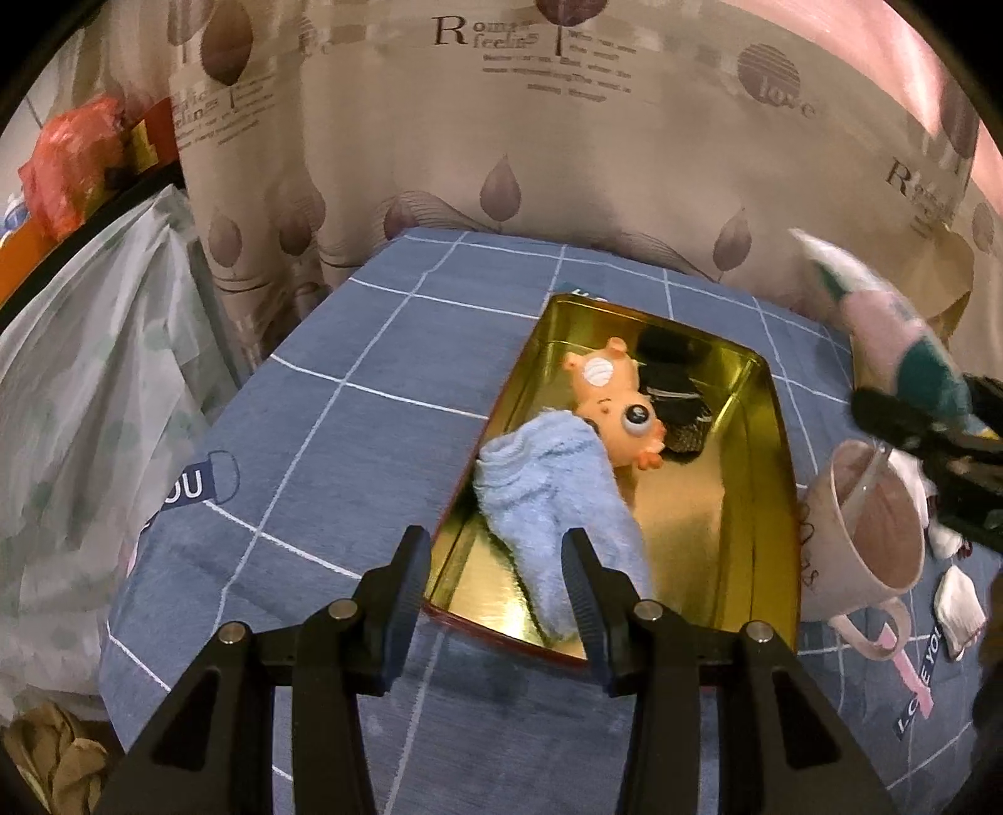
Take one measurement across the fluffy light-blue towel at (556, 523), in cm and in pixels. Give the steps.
Physical span ≈ 5.8 cm
Opposite edges: (508, 548), (618, 493)
Apparent span = √((618 - 508)² + (548 - 493)²) = 123 px
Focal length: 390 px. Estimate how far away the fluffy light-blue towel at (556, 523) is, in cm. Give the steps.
Depth = focal length × physical span / apparent span = 390 × 5.8 / 123 = 18.4 cm
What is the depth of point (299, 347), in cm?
28.4
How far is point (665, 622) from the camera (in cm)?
7.0
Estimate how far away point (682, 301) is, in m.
0.359
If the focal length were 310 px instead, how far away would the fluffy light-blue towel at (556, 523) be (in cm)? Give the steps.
Depth = focal length × physical span / apparent span = 310 × 5.8 / 123 = 14.6 cm
